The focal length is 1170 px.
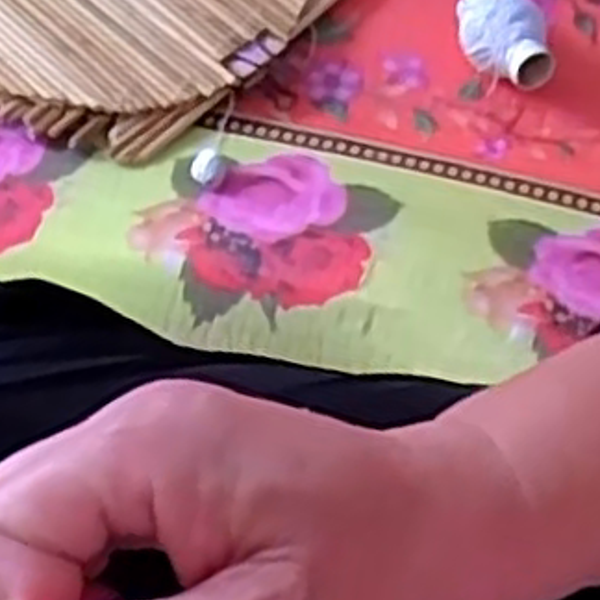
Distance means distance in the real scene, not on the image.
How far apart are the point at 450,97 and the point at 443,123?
0.025 m

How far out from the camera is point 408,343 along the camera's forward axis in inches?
28.86

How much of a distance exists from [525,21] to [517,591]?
2.246 feet

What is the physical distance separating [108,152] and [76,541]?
0.648 m

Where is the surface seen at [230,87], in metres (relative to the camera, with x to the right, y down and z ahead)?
(-0.052, -0.158, 0.869)

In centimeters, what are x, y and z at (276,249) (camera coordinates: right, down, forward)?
(-1.6, -3.4, 77.6)

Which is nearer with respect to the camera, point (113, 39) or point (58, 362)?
point (58, 362)

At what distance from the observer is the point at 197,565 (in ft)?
0.758

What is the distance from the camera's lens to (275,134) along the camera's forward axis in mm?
873

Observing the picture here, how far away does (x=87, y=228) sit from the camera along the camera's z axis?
31.50 inches

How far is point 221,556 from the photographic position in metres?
0.230

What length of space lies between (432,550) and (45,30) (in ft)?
2.369

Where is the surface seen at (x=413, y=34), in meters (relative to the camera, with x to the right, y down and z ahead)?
(0.088, -0.209, 0.932)

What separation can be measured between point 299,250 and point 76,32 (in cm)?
26.1

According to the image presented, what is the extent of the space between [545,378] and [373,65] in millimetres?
651

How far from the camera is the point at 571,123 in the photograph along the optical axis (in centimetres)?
89.1

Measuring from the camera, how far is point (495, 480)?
10.15 inches

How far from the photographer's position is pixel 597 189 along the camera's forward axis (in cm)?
85.6

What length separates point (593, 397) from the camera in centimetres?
28.5
